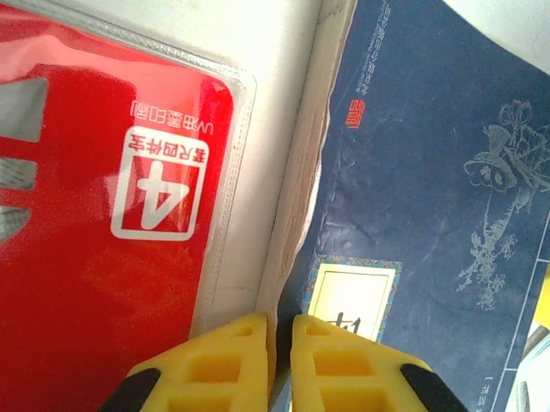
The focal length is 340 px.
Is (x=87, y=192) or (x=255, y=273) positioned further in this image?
(x=255, y=273)

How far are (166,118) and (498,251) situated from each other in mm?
128

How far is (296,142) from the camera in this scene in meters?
0.087

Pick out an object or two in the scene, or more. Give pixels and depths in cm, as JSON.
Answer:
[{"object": "blue book", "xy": [430, 172], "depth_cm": 10.2}]

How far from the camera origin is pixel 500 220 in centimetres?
12.4

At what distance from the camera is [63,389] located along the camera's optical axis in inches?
2.60

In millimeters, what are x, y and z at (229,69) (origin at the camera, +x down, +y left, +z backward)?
(-31, 10, -77)

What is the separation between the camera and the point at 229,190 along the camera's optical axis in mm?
83

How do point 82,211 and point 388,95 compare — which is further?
point 388,95

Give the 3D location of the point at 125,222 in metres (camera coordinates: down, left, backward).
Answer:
(0.003, 0.029, -0.066)

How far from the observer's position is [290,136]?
0.290ft

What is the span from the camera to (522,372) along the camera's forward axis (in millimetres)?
186

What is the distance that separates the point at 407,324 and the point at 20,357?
10.6cm

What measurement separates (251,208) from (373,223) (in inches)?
1.39

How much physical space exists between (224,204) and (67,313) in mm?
39

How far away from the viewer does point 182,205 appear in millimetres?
72

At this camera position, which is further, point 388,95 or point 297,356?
point 388,95

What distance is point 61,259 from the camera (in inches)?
2.42
